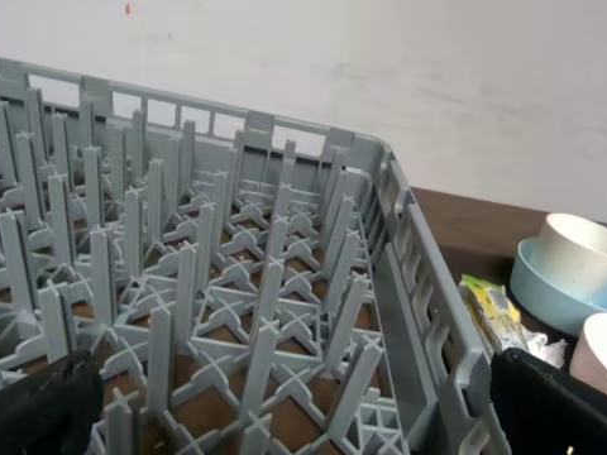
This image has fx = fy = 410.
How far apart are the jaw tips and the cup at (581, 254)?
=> Approx. 37.6 cm.
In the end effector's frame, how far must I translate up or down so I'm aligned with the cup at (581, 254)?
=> Down: 11.1 cm.
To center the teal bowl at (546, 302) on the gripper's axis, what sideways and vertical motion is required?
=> Right: 23.9 cm, down: 16.0 cm.
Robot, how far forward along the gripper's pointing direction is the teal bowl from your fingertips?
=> Approx. 24.4 cm.
